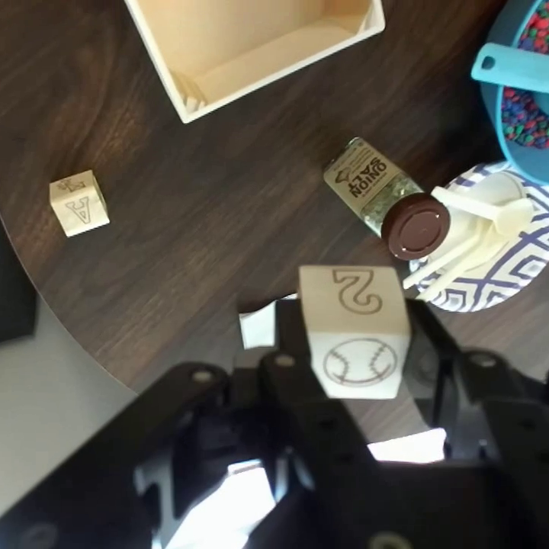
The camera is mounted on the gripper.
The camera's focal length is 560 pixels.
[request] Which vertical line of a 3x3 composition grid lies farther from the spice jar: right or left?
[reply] Left
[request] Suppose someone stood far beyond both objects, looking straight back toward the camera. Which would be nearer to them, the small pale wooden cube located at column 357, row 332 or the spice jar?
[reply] The spice jar
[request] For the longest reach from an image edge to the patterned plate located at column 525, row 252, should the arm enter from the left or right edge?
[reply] Left
